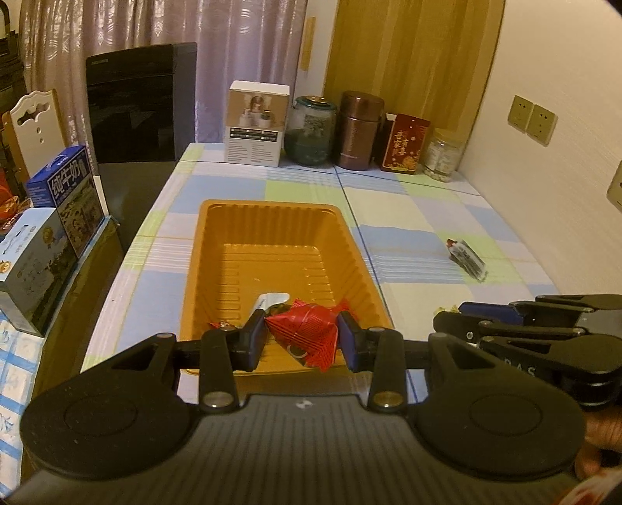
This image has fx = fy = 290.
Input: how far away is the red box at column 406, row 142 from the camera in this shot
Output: 0.698 metres
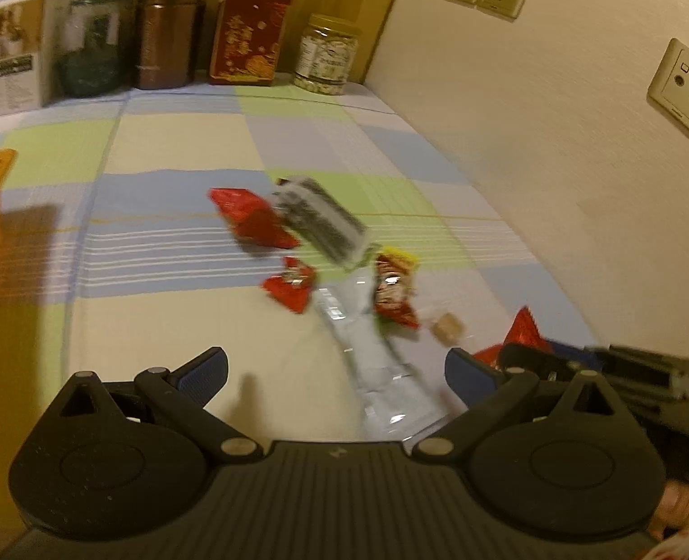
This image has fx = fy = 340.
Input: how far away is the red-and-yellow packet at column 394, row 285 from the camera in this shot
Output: 0.222 metres
